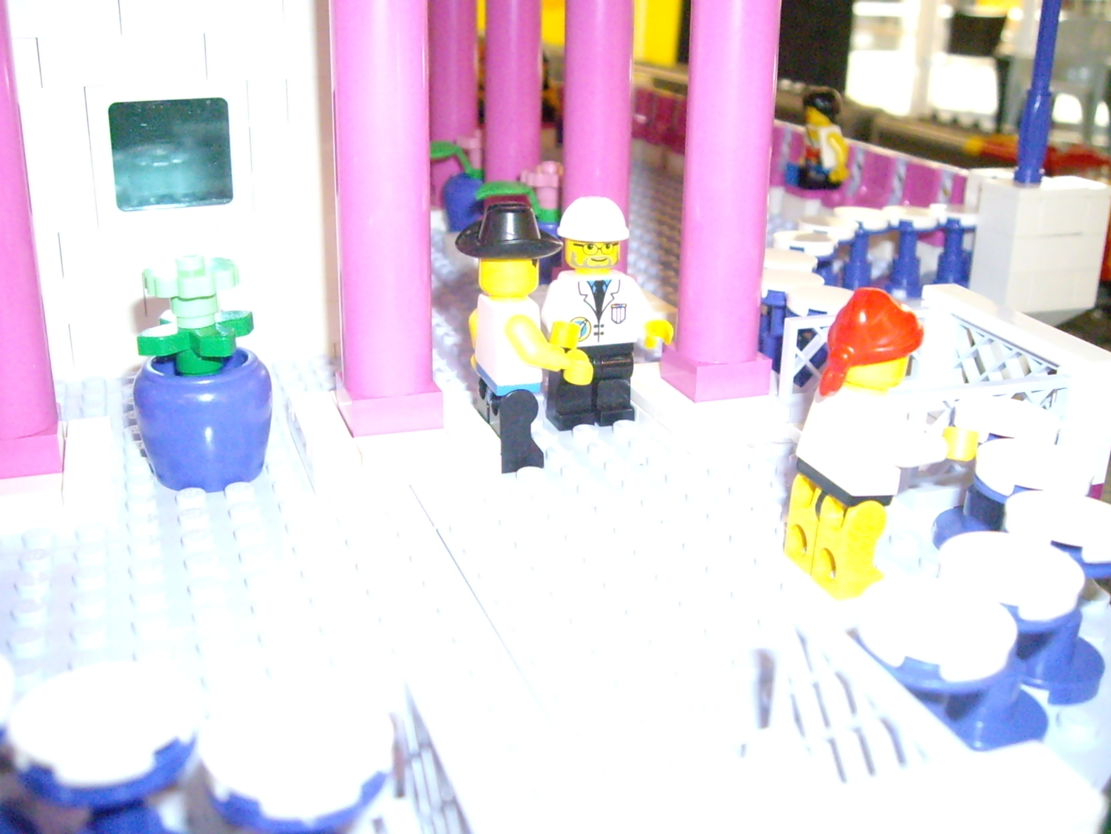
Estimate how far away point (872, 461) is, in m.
0.163
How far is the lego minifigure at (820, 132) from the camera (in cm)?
41.5
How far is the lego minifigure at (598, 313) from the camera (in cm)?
22.6
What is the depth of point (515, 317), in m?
0.202
